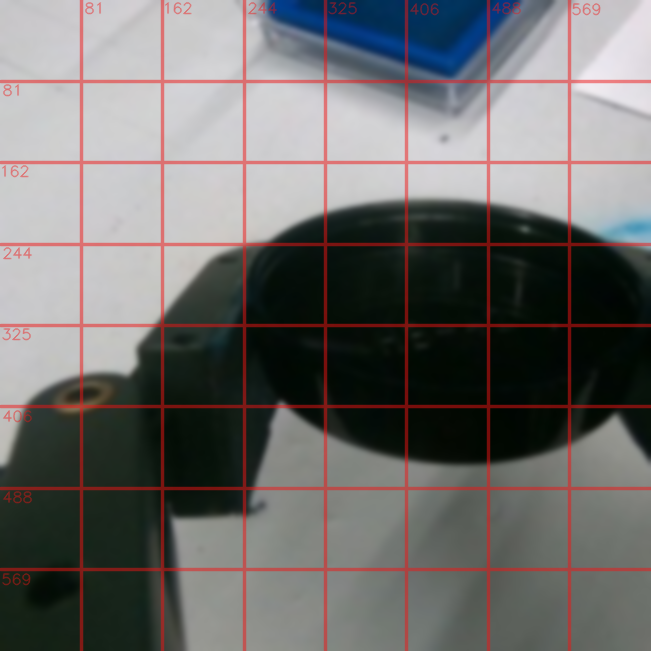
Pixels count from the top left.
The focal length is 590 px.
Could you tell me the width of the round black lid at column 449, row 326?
5.7 cm
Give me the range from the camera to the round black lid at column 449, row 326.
10.1 cm
